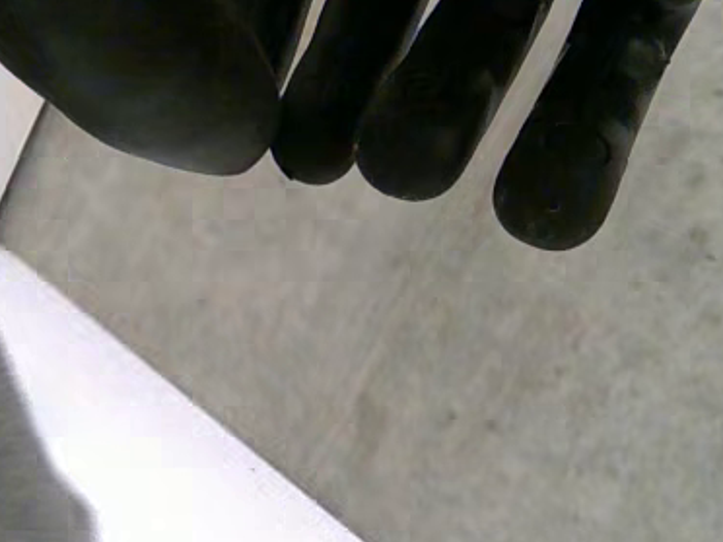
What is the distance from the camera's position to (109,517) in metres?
0.622

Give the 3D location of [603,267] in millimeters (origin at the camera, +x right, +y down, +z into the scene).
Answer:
(210, -4, 683)

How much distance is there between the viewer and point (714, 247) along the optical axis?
646mm

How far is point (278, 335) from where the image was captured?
81.7 cm

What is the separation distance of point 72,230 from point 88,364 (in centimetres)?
21.9

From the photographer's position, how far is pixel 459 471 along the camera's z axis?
0.724m

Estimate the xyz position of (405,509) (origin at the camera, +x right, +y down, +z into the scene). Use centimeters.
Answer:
(4.1, 22.8, 74.3)

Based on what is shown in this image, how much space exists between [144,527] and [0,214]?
0.575 metres

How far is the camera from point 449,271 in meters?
0.742

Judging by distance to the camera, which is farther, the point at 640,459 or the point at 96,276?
the point at 96,276

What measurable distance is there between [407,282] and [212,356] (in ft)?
0.800

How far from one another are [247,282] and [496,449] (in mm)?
316

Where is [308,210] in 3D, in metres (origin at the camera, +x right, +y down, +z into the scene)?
(-0.058, -0.064, 0.812)

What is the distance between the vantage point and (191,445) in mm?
766

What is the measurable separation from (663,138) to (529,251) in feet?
0.487

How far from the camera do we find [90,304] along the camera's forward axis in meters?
0.934

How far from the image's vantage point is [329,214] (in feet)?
2.630

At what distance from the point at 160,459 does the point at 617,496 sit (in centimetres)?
41.0

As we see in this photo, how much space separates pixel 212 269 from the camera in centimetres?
86.0
